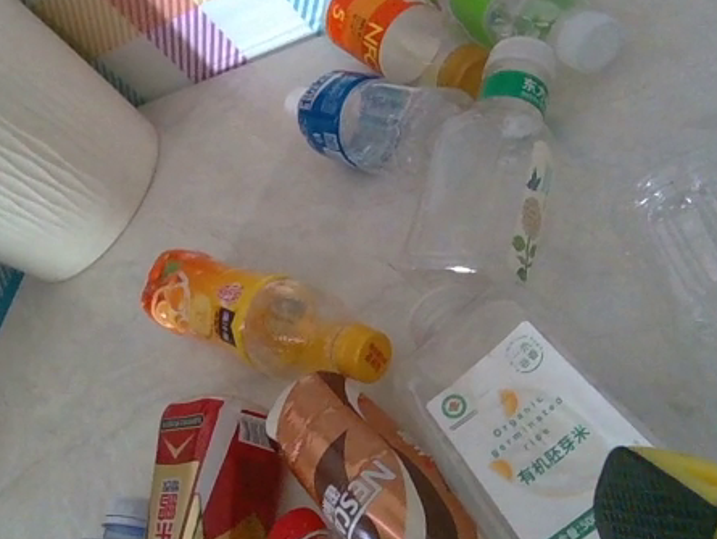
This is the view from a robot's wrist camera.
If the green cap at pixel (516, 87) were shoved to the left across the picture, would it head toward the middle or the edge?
The middle
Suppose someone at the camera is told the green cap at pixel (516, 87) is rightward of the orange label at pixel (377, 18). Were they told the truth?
Yes
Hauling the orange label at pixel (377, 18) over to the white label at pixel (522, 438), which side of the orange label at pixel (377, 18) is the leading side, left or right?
Right
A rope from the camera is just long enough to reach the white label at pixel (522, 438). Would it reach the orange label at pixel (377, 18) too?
No
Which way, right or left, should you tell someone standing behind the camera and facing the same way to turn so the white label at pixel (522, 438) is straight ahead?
Right
